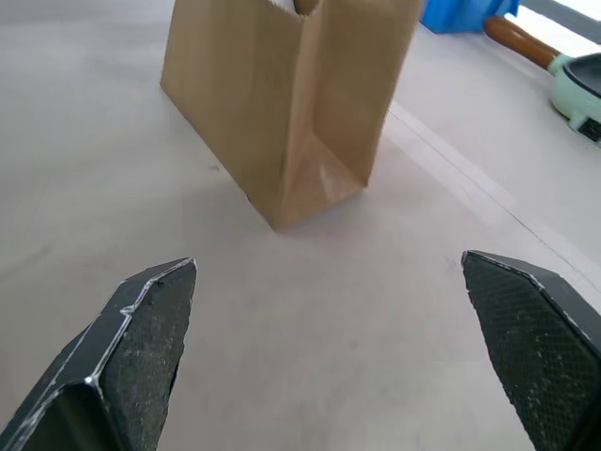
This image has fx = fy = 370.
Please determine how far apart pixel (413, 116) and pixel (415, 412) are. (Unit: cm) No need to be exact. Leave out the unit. 29
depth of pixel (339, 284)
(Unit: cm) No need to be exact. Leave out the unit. 22
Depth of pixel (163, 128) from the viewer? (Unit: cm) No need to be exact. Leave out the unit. 29
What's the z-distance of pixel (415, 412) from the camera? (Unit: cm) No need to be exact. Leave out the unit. 18
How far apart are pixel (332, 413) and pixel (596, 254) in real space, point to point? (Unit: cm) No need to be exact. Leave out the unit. 26
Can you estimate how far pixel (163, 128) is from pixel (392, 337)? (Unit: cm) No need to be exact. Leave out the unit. 23
